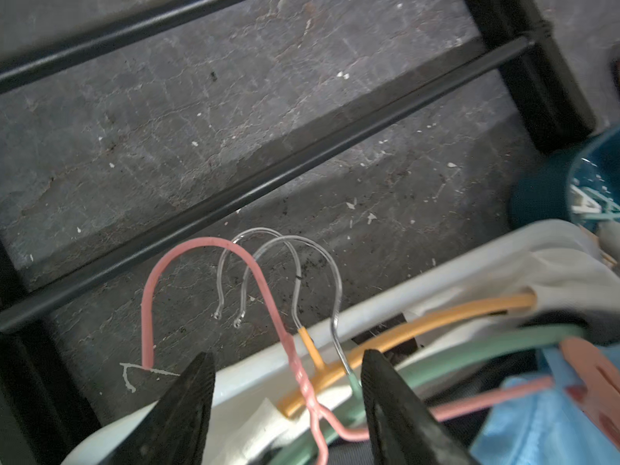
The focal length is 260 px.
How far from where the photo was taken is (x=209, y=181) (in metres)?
0.232

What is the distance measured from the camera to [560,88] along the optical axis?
29.1cm

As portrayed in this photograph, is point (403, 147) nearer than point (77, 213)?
No

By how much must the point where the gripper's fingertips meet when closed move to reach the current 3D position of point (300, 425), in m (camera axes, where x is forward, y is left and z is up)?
(0.028, -0.003, -0.037)

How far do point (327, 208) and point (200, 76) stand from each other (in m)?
0.169

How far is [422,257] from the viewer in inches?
11.13

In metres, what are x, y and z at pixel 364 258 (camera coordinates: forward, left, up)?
(0.266, -0.053, -0.023)

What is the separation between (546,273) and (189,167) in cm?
27.3

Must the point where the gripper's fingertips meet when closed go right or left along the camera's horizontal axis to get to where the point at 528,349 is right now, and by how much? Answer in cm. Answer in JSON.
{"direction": "right", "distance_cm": 12.7}

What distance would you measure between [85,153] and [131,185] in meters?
0.045

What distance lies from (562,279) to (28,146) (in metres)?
0.400

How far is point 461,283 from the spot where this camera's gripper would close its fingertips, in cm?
12.4

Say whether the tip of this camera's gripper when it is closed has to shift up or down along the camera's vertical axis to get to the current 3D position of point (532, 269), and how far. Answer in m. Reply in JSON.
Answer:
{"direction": "up", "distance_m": 0.025}

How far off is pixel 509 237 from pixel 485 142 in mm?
179

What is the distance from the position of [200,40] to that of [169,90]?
0.056 meters

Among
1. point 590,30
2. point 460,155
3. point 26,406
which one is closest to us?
point 26,406

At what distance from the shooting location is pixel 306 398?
4.66 inches

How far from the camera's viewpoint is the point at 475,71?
0.888 feet

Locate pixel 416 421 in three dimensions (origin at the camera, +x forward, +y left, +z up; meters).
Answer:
(0.062, -0.023, -0.039)

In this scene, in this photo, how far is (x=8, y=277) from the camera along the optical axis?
182 mm

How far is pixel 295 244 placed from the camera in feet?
0.821

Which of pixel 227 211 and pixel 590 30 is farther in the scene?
pixel 590 30

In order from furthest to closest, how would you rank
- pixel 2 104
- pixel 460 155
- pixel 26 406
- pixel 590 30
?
1. pixel 590 30
2. pixel 460 155
3. pixel 2 104
4. pixel 26 406

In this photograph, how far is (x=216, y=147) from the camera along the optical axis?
23.5 centimetres

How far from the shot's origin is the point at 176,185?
0.736ft

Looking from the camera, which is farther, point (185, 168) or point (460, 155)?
point (460, 155)

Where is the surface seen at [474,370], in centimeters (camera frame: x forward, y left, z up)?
(16.4, -9.5, -7.5)
